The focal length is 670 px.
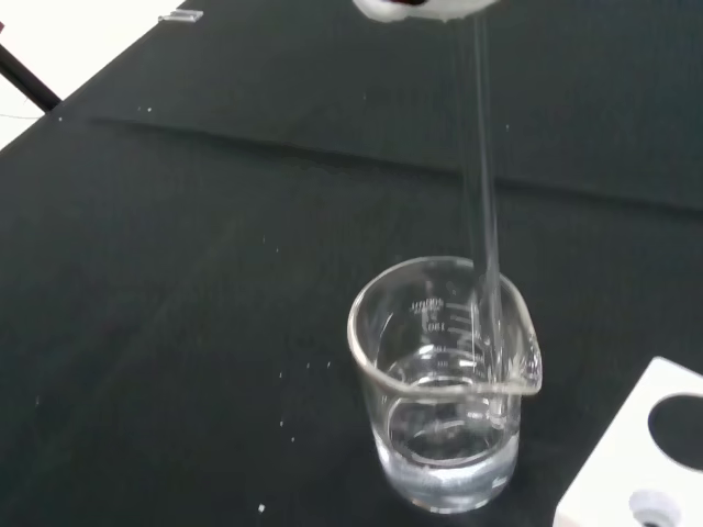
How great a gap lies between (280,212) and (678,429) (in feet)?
0.962

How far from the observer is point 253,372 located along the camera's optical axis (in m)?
0.365

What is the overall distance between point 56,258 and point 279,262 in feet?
0.511

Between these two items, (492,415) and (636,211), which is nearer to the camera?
(492,415)

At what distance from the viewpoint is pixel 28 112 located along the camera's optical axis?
23.71 inches

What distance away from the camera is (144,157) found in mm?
523

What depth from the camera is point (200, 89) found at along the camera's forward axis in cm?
58.4

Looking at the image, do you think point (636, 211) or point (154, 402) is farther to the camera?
point (636, 211)

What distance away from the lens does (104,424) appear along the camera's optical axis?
0.355 m

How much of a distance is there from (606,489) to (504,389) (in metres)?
0.043

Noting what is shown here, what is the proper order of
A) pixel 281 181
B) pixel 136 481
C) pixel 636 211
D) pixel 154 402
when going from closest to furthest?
pixel 136 481 → pixel 154 402 → pixel 636 211 → pixel 281 181

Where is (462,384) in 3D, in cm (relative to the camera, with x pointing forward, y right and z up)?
(30.3, 4.9, -5.4)

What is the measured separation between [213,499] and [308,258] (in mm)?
158

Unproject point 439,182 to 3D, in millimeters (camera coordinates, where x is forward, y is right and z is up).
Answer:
(454, 58, 55)

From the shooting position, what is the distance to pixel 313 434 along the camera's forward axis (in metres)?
0.334

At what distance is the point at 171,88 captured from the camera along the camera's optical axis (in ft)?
1.944

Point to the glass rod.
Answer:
(482, 165)

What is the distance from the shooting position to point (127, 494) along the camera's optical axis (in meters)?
0.325
